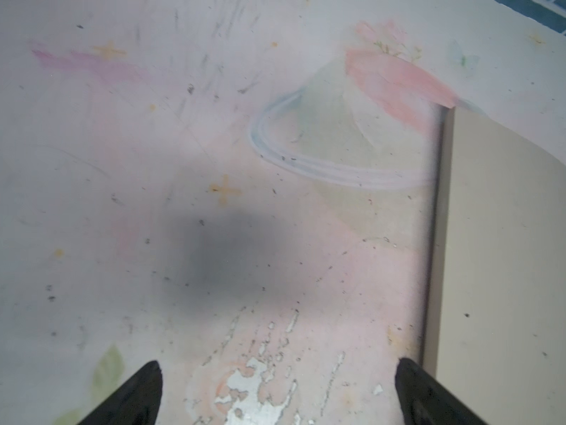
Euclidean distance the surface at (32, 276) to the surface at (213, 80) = 18 centimetres
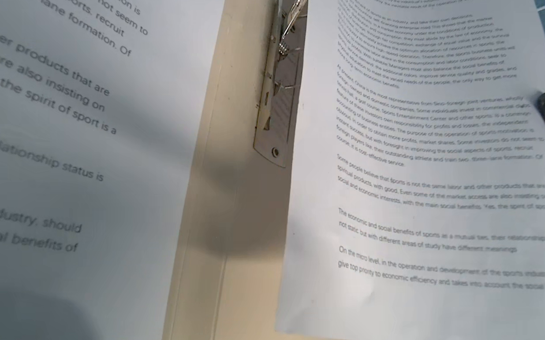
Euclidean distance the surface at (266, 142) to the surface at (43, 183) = 11 centimetres
